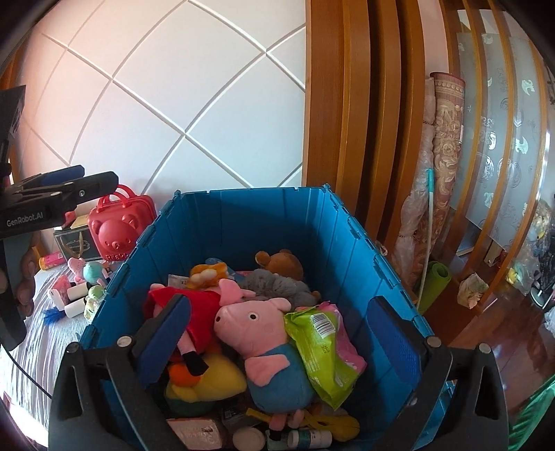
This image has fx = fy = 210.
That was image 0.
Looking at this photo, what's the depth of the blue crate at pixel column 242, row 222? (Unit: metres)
0.583
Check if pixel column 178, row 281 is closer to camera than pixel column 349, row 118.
yep
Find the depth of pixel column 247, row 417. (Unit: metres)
0.235
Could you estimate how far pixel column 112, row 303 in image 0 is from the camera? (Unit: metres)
0.212
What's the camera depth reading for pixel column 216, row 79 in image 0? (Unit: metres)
0.586
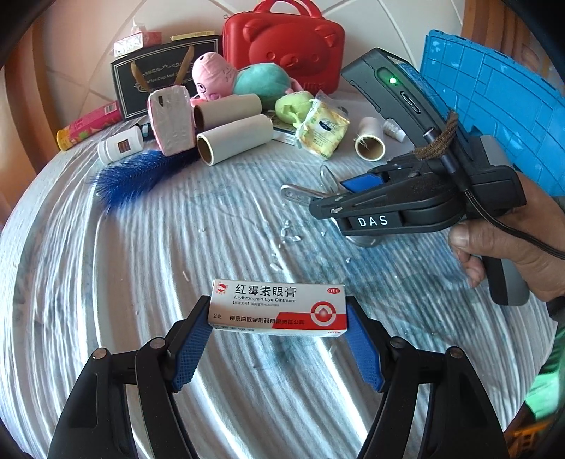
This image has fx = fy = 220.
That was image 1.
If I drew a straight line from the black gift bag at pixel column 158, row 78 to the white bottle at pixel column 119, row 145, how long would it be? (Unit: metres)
0.259
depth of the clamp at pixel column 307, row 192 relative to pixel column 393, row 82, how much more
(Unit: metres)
0.153
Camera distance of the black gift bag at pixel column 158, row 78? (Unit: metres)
0.353
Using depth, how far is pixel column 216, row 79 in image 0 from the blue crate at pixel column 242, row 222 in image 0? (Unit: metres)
0.528
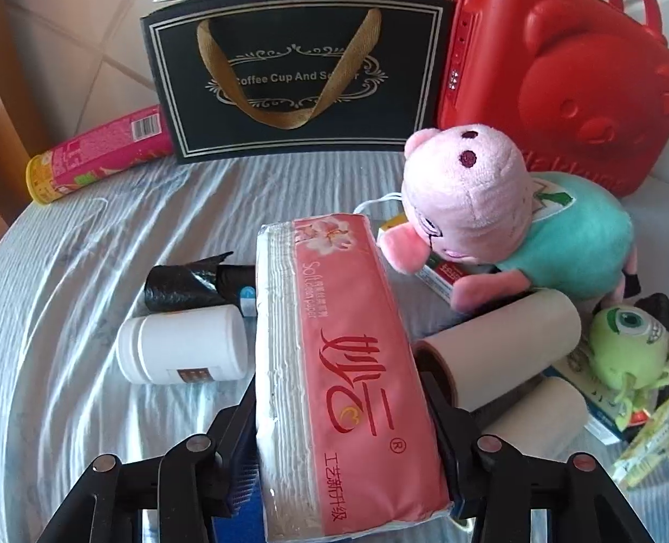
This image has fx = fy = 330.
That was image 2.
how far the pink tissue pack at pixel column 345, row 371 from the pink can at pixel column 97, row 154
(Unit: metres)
0.384
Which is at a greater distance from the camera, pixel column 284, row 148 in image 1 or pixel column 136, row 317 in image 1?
pixel column 284, row 148 in image 1
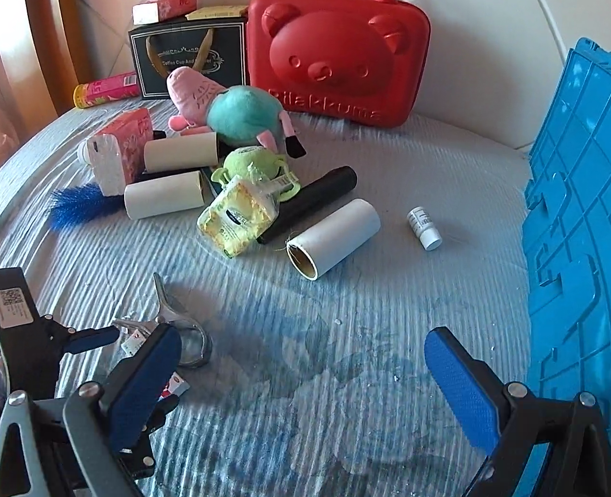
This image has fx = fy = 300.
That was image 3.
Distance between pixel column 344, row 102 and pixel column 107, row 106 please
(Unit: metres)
0.578
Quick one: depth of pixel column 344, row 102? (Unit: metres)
0.449
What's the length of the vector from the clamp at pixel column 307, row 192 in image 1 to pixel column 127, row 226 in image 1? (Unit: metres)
0.205
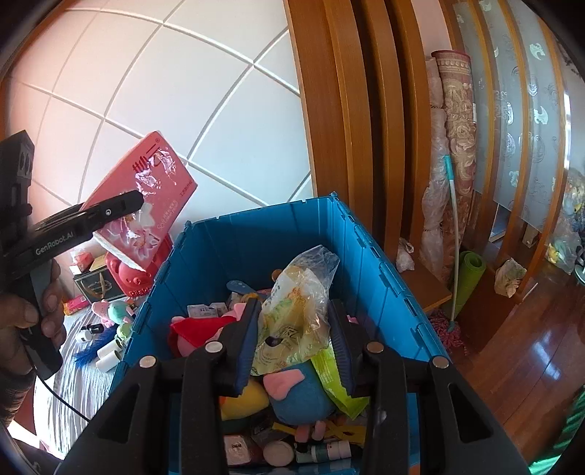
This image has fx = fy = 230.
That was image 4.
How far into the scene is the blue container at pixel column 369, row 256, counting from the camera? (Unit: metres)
0.353
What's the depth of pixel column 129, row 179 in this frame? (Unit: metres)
0.156
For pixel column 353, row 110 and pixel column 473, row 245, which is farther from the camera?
pixel column 473, row 245
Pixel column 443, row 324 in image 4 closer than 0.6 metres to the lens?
nope
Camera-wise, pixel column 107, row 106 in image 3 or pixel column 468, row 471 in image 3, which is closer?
pixel column 468, row 471 in image 3
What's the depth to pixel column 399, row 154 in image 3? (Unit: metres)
0.457
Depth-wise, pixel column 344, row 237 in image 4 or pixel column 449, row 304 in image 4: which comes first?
pixel column 344, row 237 in image 4
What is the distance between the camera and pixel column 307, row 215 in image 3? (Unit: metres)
0.354
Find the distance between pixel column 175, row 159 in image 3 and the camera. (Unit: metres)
0.347
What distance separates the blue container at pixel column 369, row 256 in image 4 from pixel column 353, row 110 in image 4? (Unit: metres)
0.514
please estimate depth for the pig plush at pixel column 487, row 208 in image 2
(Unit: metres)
0.147
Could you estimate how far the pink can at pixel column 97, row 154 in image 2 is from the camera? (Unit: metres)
0.296
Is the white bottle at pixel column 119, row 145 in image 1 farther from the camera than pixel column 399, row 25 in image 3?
nope
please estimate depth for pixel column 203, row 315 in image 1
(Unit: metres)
0.097
